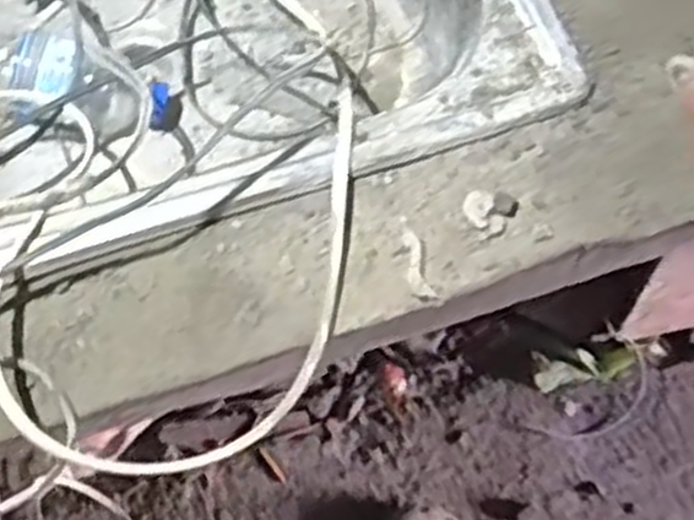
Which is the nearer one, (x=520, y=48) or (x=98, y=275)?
(x=98, y=275)

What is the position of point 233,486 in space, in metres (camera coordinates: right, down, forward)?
(-0.165, 0.320, 1.415)

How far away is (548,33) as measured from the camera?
0.65 metres

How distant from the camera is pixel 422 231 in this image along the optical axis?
0.60m

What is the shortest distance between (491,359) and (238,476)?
428mm

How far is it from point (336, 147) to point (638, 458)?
1097 millimetres

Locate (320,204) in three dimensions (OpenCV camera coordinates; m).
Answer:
(-0.017, -0.035, 0.593)

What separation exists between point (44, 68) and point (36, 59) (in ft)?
0.04

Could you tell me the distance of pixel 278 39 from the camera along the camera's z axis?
2.516ft

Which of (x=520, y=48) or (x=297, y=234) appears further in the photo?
(x=520, y=48)

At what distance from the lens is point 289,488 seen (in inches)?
55.93

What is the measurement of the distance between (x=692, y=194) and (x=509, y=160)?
117mm

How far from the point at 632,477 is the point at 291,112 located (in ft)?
3.27

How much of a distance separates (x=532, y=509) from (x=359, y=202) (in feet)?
3.25

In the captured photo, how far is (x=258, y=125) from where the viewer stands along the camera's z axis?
74.5 centimetres

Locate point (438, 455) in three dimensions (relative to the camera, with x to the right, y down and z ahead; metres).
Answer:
(0.129, 0.282, 1.486)

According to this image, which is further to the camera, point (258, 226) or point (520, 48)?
point (520, 48)

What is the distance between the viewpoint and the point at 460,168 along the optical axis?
0.62 meters

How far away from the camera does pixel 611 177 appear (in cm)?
63.1

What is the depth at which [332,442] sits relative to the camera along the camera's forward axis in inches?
58.05

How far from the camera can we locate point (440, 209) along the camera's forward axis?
603mm
